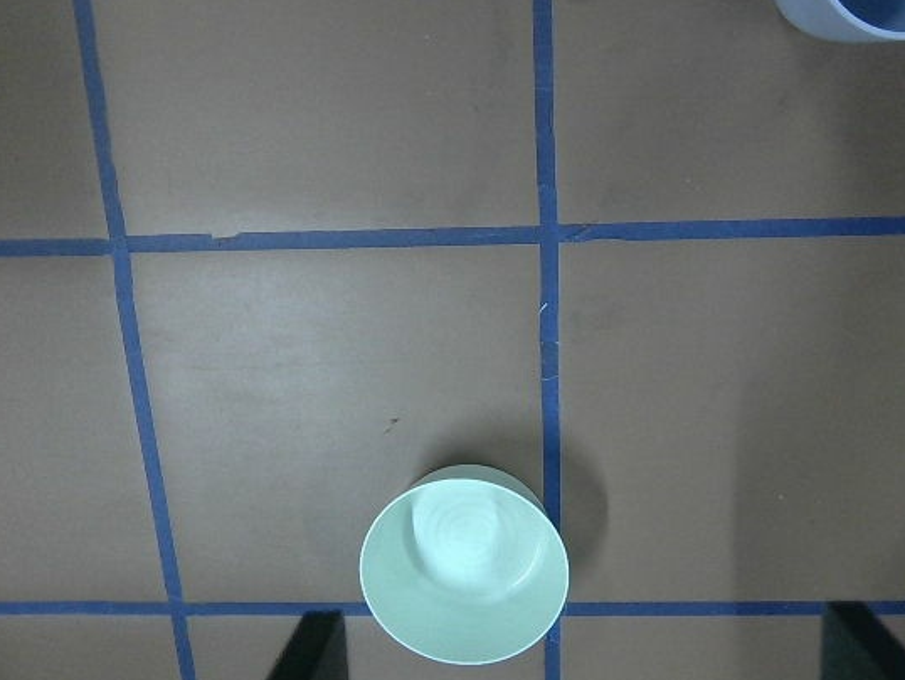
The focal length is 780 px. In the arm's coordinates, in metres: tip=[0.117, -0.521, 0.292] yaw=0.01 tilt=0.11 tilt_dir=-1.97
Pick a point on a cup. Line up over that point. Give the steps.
Cup: pixel (900, 4)
Where the gripper would land: (564, 335)
Error right in the picture ≈ 0.160 m
Error up in the picture ≈ 0.166 m
Picture right, in the arm's axes = (cos(yaw), sin(yaw)) = (cos(0.01), sin(0.01)) = (1.000, 0.010)
Picture up, in the arm's axes = (-sin(yaw), cos(yaw)) = (-0.010, 1.000)
Move = error right × picture right + error up × picture up = 0.160 × (1.000, 0.010) + 0.166 × (-0.010, 1.000) = (0.158, 0.168) m
Target = tip + move = (0.117, -0.521) + (0.158, 0.168) = (0.275, -0.353) m
Length of the move = √(0.158² + 0.168²) = 0.231 m
Lined up to begin with (within 0.02 m)? 0.231 ≥ 0.02, so no
